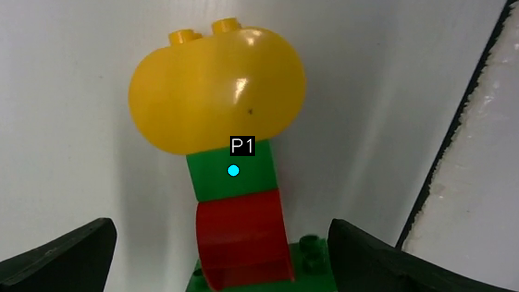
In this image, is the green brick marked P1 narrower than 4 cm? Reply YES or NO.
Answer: YES
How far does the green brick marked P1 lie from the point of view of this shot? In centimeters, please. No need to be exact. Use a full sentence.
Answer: The green brick marked P1 appears at a camera distance of 14 cm.
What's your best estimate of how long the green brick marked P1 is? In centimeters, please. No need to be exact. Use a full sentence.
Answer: Taking its longest dimension, the green brick marked P1 measures about 3 cm.
